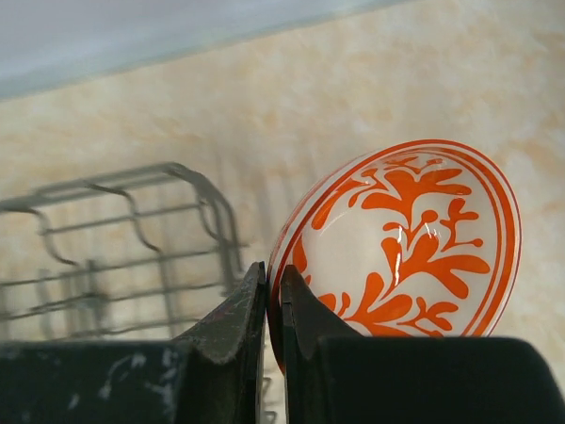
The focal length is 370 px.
In terms of distance to the camera, between the spot at (519, 131) and the red-orange bowl at (408, 243) the larger belongs to the spot at (519, 131).
In terms of distance to the camera, between the spot at (122, 43) and the spot at (285, 289) the larger belongs to the spot at (122, 43).
In terms of distance to the camera, between the spot at (199, 45) and the spot at (282, 254) the larger belongs to the spot at (199, 45).
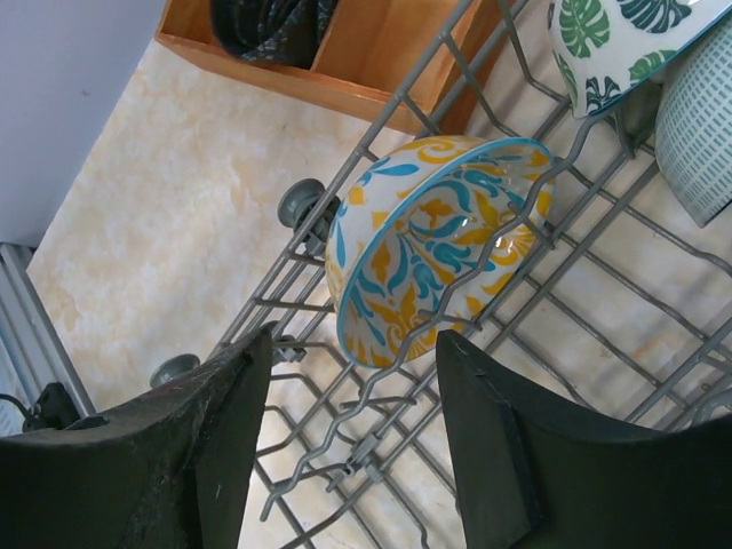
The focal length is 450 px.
In terms of distance to the camera, between the spot at (706, 475) and the spot at (634, 270) the larger belongs to the spot at (634, 270).
In terms of distance to the camera, between the spot at (36, 395) and the yellow-blue bowl at (435, 246) the larger belongs to the spot at (36, 395).
In terms of distance to the camera, between the spot at (343, 237) and the spot at (491, 416) the larger belongs to the spot at (343, 237).
